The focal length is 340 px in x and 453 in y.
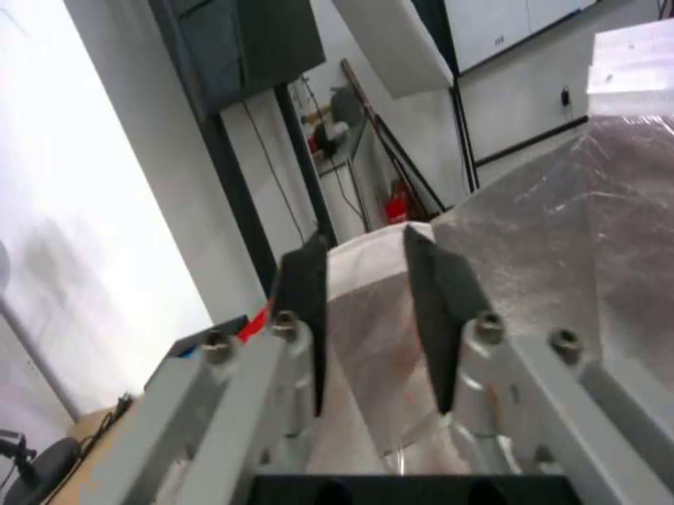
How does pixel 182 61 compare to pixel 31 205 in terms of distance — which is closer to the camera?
pixel 182 61

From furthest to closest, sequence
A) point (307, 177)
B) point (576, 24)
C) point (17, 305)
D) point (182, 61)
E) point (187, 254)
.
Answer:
point (576, 24)
point (307, 177)
point (17, 305)
point (187, 254)
point (182, 61)

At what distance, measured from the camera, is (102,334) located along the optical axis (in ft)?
2.823

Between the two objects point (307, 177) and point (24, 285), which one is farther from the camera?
point (307, 177)

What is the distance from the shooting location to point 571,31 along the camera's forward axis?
2.473m

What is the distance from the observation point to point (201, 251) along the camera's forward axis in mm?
789

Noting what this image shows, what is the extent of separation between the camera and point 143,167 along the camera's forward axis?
68.2cm

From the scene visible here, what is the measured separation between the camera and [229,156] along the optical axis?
2.541 feet

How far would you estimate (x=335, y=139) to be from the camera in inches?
81.88

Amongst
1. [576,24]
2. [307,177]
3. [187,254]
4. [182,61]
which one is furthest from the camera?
[576,24]

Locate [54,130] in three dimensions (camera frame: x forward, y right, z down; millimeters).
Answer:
(683, -568, -187)

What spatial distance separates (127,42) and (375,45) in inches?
46.36

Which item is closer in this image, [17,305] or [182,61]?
[182,61]

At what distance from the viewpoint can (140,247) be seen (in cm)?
73.9

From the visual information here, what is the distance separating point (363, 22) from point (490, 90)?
159.1 cm

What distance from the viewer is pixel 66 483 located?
76.0 cm

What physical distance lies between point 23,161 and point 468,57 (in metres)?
2.530

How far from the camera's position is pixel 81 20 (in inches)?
24.19

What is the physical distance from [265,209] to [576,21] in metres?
2.645

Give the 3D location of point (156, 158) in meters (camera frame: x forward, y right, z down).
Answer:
(0.717, -0.379, -0.153)

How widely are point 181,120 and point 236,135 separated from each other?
0.673 feet

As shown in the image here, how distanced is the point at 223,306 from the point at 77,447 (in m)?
0.454

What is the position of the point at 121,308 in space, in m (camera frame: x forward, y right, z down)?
(0.815, -0.517, 0.096)
